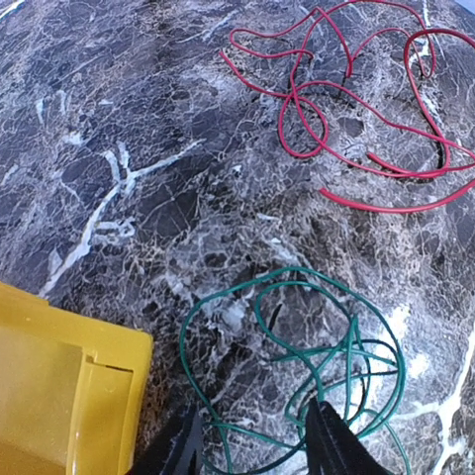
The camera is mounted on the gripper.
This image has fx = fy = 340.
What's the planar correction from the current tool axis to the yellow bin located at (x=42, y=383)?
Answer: left 10.3 cm, then down 3.3 cm
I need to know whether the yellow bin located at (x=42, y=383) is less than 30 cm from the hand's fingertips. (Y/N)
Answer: Y
